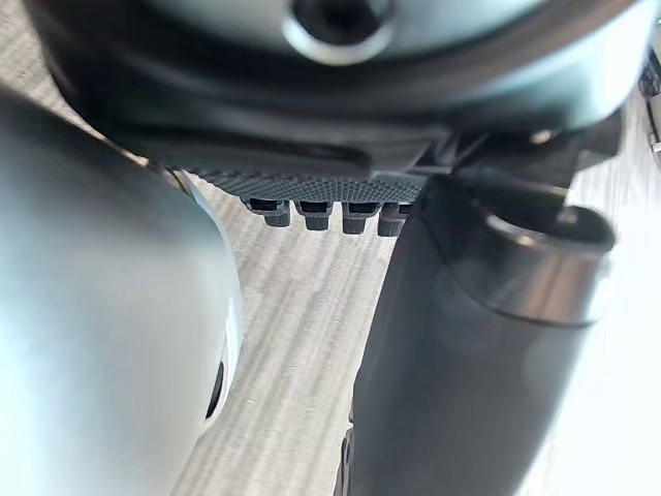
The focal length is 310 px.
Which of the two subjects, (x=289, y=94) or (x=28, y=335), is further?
(x=28, y=335)

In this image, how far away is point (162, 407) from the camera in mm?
100

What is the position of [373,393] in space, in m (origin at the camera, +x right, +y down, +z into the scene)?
(0.006, 0.027, 0.065)

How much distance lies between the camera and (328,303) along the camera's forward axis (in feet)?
2.173

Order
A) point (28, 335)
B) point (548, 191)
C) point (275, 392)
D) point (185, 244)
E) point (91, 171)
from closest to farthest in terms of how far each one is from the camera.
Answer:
1. point (548, 191)
2. point (28, 335)
3. point (91, 171)
4. point (185, 244)
5. point (275, 392)

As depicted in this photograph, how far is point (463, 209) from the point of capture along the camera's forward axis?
47 mm

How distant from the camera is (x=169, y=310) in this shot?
100mm

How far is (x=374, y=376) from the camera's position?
0.214 feet

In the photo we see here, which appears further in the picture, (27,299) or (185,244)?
(185,244)

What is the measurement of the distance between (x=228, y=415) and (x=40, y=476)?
0.547m

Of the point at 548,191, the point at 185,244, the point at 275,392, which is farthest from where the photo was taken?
the point at 275,392

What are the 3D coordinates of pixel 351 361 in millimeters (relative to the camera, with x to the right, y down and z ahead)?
(19, 217, 682)

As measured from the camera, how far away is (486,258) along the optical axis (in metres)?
0.041

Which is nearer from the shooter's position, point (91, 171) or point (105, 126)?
point (105, 126)

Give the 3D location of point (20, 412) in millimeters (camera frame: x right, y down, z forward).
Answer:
(-69, 32, 64)

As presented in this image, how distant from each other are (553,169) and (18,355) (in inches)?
4.29

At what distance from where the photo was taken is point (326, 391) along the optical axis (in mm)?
647

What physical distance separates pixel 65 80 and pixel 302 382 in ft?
2.081

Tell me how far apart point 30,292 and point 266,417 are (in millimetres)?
591

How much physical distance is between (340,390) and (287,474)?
7.19 inches

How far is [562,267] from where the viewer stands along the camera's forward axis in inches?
1.49

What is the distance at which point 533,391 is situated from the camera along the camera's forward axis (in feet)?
0.152

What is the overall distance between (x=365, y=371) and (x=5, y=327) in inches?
3.11
